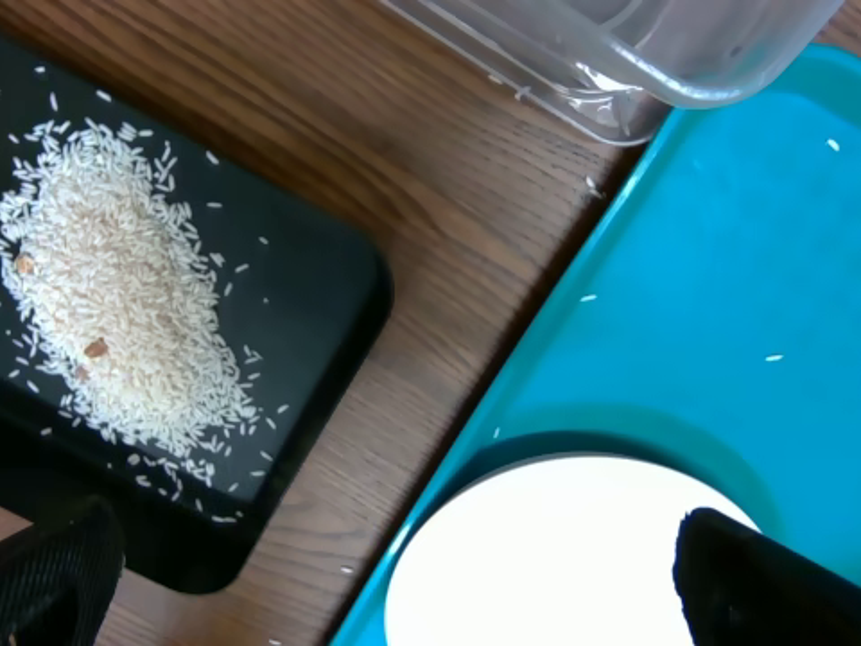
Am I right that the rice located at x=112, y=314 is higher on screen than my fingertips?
Yes.
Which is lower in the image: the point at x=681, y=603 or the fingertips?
The point at x=681, y=603 is lower in the image.
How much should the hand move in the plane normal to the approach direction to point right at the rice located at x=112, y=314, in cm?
Shift 13.3 cm left and 4.2 cm down.
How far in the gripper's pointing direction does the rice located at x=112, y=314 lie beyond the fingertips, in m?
Looks like 0.172 m.
